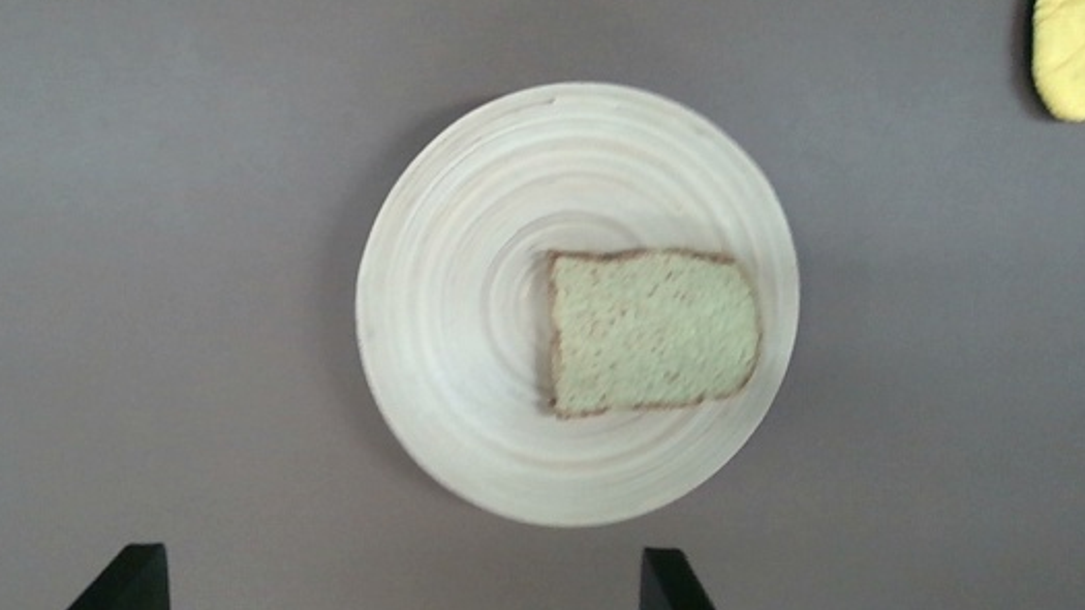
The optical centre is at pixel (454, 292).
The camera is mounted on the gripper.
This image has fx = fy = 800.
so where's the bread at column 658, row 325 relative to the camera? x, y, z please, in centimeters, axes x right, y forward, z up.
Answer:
13.9, 55.0, -2.3
